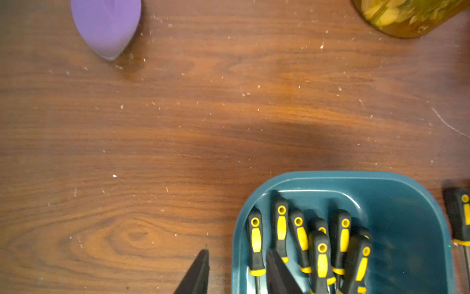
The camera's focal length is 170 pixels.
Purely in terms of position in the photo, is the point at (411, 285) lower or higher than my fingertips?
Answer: Lower
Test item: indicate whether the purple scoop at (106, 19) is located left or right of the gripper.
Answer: Left
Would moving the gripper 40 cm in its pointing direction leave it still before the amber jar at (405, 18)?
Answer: Nope
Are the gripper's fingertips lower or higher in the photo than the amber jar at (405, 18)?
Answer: Lower
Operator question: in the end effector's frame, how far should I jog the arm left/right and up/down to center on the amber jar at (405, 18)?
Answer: Right by 19.3 cm, up by 13.7 cm
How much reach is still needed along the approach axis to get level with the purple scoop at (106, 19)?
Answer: Roughly 16.2 cm
